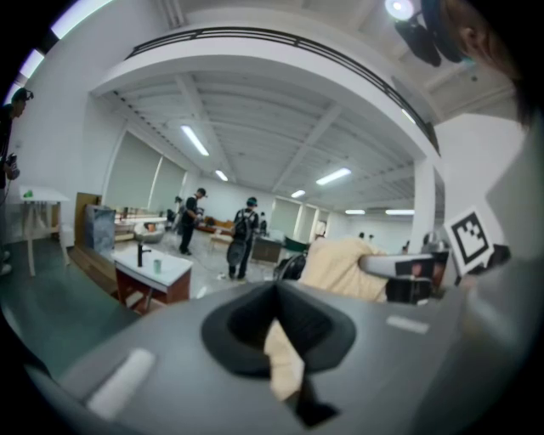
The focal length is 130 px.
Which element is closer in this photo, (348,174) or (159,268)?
(159,268)

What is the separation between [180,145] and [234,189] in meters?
2.664

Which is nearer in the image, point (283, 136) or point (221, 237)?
point (283, 136)

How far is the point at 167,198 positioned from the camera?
3.877 m

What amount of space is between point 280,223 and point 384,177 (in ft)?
13.612

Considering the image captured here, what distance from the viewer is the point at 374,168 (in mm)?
2260

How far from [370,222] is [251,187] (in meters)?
5.232

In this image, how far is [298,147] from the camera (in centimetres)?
242.2

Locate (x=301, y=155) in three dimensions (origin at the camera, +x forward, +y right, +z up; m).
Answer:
(2.436, 0.582, 1.294)

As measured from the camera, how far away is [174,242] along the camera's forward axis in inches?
123.48

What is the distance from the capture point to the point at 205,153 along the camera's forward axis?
8.884ft

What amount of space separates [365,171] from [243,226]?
2.640 metres

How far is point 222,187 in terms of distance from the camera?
5.215 meters

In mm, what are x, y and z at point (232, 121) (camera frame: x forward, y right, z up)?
(1949, -739, 1773)

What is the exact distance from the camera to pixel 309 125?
1.718 meters

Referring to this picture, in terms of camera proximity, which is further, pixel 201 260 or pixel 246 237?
pixel 201 260

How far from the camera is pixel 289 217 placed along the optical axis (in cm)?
565.1
